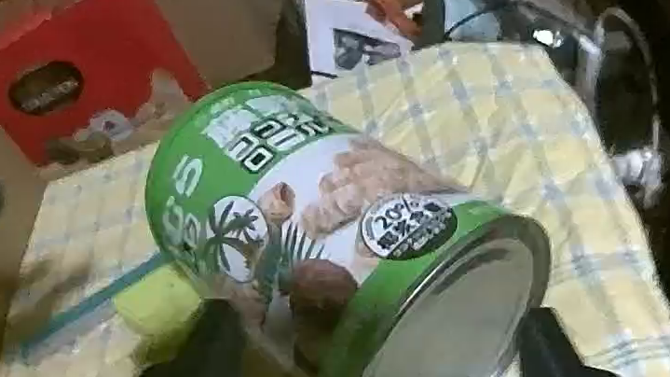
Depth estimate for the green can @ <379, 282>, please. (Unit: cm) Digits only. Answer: 15.3
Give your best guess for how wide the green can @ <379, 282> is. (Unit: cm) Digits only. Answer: 8.0
